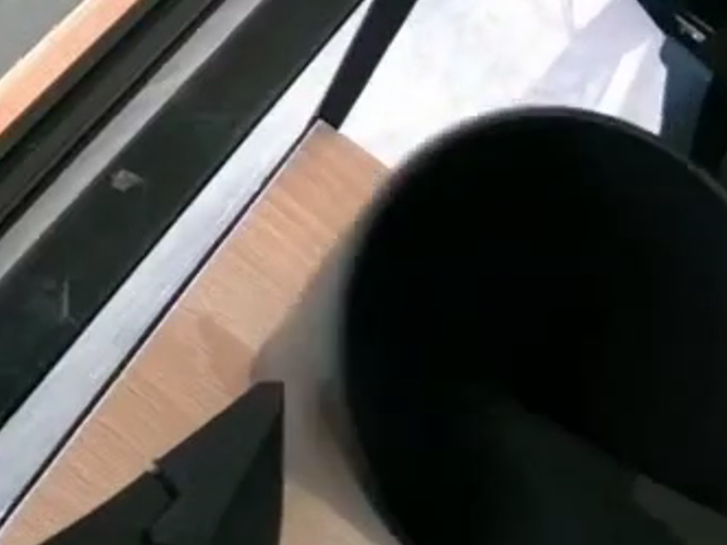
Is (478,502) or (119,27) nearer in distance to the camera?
(478,502)

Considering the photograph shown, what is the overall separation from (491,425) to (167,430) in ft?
0.58

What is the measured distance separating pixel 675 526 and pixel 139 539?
0.05 m

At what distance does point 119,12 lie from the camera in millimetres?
277

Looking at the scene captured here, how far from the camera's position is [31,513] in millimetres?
214

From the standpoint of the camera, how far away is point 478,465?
0.09 m

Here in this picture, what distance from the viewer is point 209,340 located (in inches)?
10.01

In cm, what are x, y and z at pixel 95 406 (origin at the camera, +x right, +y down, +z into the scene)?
(-9.2, 4.5, 23.4)

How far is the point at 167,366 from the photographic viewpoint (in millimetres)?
246

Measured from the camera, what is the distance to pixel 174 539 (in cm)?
5.9

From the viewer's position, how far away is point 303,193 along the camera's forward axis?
0.28 meters

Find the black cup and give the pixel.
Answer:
[590, 327]

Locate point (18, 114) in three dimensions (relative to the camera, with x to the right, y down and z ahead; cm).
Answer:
(-12.5, -5.7, 24.8)

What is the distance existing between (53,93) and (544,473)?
0.24m

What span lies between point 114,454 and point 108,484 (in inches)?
0.40

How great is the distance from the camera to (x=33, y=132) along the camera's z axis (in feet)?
0.82
